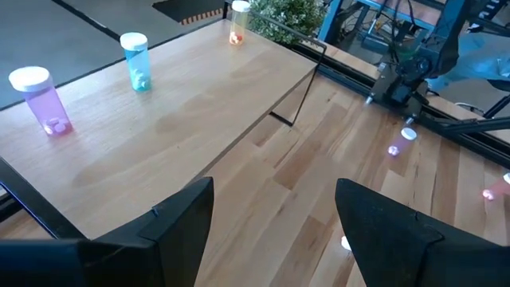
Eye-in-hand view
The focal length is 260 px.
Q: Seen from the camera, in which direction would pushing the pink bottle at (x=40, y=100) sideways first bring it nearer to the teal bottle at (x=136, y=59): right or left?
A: right
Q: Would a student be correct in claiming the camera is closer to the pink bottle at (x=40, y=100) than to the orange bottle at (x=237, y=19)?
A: yes
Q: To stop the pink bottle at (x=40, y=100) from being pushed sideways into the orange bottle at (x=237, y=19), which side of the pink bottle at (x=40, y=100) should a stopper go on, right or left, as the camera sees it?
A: right
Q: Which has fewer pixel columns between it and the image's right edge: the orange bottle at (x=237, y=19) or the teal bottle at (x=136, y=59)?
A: the orange bottle
